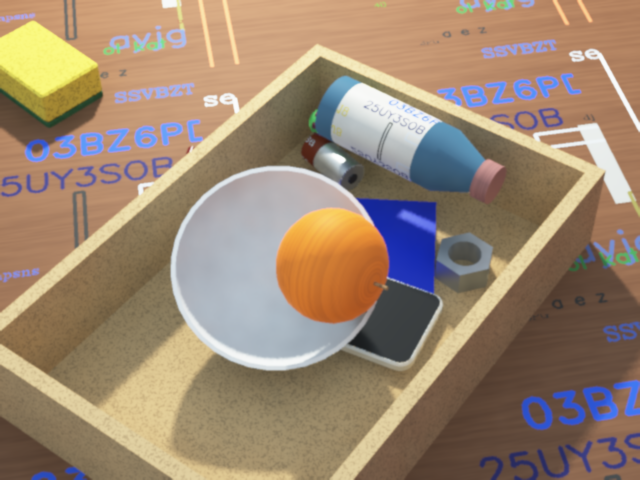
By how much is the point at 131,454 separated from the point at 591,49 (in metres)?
0.60

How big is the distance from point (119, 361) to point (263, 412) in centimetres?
11.2

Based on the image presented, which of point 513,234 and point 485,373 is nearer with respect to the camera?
point 485,373

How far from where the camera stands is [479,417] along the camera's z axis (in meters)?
0.81

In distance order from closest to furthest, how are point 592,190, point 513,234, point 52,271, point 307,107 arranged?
point 52,271, point 592,190, point 513,234, point 307,107

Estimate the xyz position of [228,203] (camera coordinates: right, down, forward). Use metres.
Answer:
(-0.065, -0.026, 0.843)

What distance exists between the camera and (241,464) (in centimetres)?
78.2

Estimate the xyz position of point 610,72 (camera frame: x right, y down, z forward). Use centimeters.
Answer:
(25.9, -14.9, 106.0)

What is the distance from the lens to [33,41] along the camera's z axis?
1044 millimetres

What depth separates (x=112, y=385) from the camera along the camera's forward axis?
82.7 centimetres

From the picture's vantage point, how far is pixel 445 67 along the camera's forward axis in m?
1.07

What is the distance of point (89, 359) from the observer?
2.766 ft

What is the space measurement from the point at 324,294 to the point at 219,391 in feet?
0.41

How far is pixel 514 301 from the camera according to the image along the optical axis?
812 mm

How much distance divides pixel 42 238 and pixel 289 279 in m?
0.26

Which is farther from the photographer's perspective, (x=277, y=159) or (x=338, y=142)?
(x=277, y=159)

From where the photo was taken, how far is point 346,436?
0.80 metres
